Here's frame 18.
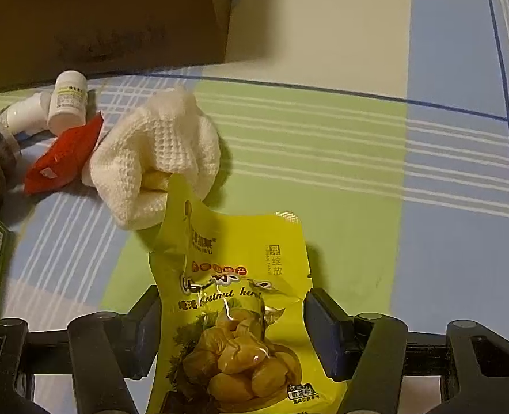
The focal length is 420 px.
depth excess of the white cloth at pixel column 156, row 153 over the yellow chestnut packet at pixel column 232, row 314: 81mm.
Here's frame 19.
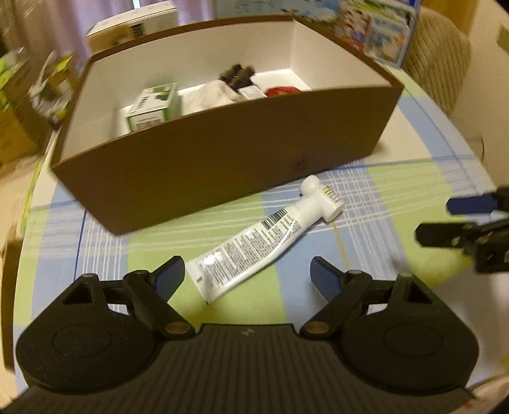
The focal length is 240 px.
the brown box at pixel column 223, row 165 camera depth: 204mm.
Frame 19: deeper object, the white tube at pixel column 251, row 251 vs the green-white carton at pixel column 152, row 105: The green-white carton.
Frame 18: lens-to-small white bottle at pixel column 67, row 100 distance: 273mm.
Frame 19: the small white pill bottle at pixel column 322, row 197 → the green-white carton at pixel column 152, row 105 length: 229mm.
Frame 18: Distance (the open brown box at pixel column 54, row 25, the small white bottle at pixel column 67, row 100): 60mm.
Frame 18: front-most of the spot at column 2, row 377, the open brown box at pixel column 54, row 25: The spot at column 2, row 377.
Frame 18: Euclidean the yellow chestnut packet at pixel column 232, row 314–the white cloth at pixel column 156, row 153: 111mm.
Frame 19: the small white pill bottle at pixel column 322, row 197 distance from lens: 228mm.
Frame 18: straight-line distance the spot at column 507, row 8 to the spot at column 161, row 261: 376mm.
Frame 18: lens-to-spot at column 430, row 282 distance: 211mm.
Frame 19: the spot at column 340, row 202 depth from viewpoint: 225mm.
